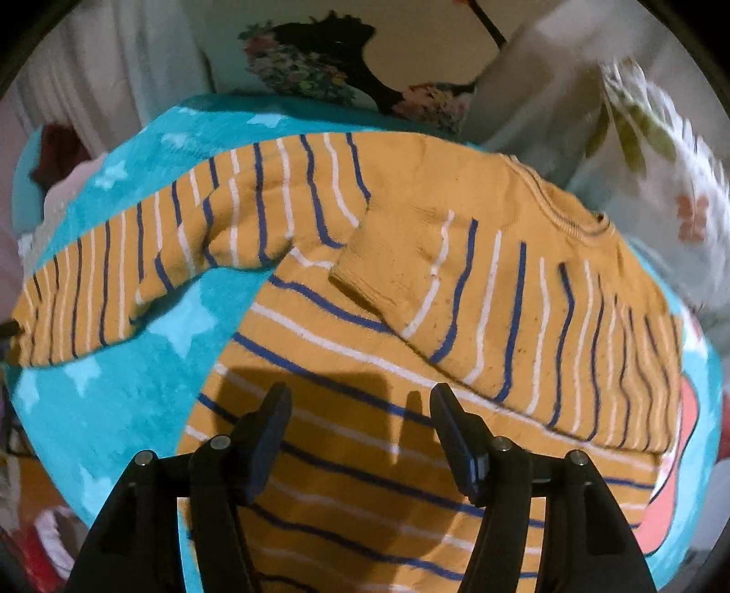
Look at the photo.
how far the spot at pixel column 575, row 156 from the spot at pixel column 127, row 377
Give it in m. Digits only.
0.465
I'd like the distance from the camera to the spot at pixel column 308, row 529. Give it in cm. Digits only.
11.7
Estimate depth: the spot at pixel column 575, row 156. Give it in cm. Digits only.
20.8
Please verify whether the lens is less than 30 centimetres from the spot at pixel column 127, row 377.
Yes
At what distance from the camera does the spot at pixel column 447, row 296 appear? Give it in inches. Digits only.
6.8
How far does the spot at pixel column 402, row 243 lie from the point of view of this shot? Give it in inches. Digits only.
7.2
